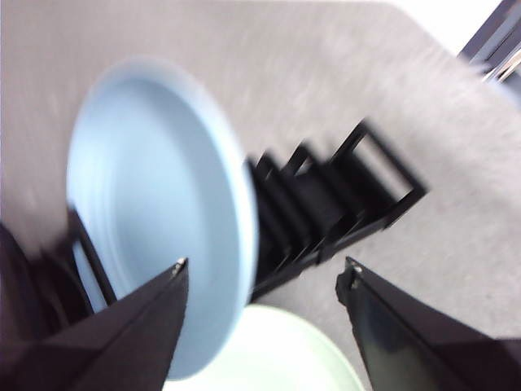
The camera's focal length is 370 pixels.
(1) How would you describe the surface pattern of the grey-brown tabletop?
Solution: The tabletop has a blurred, mottled pattern of lighter and darker patches.
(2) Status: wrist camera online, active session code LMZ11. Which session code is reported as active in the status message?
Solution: The active session code is LMZ11.
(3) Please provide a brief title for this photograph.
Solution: Blue Plate in a Black Rack
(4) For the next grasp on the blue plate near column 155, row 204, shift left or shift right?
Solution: left
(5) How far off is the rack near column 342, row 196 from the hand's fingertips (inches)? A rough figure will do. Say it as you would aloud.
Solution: ten inches
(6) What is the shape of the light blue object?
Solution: The light blue object is round and flat, like a disc.
